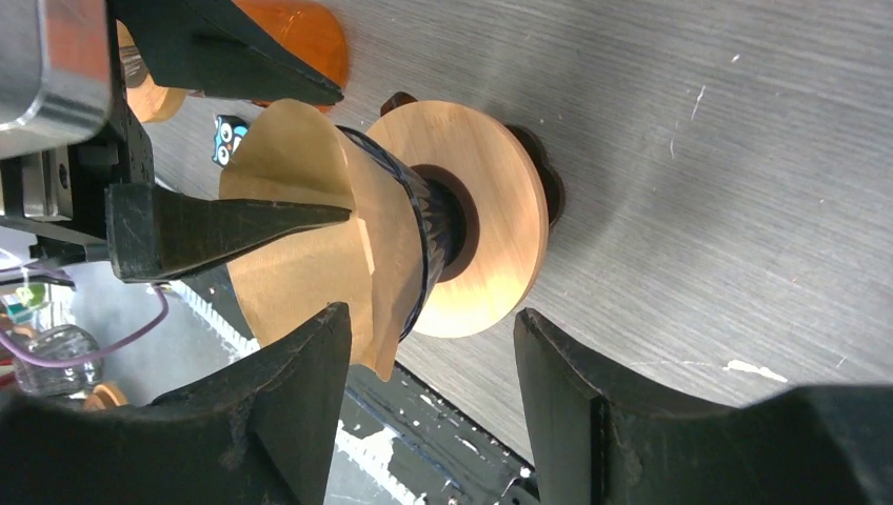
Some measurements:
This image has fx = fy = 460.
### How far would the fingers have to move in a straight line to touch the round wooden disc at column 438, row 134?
About 10.2 cm

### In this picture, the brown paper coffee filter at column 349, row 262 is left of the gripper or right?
Left

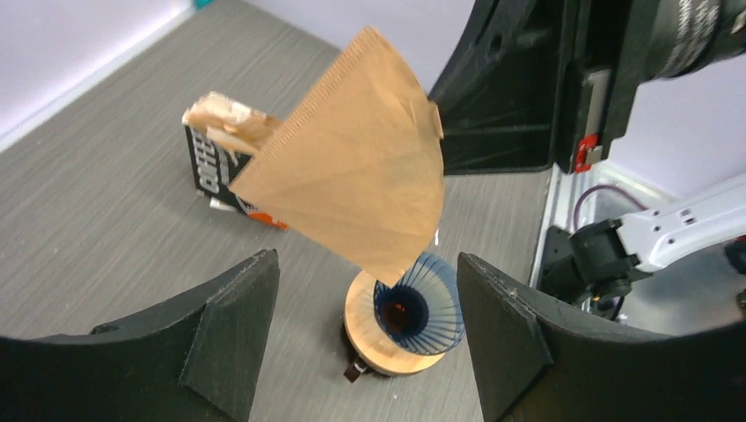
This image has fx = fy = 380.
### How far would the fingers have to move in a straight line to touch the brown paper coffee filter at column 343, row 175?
About 5.6 cm

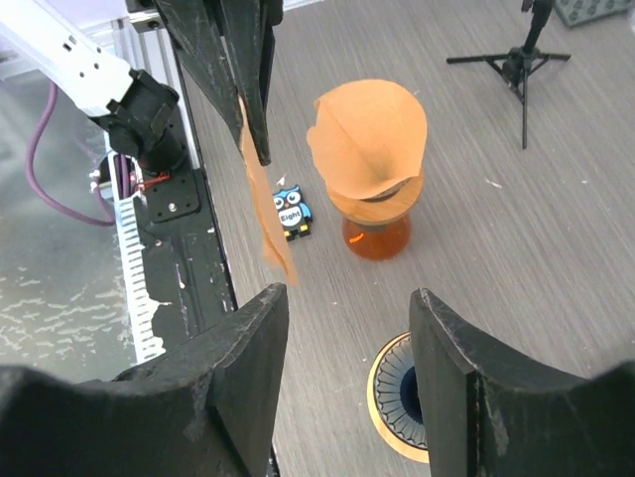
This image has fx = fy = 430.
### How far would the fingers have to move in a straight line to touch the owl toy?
About 42.9 cm

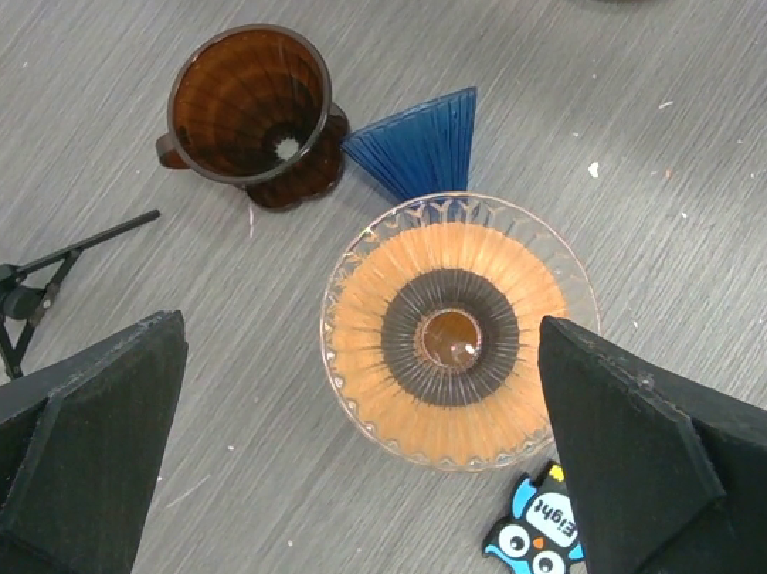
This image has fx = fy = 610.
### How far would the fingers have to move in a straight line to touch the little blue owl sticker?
About 27.2 cm

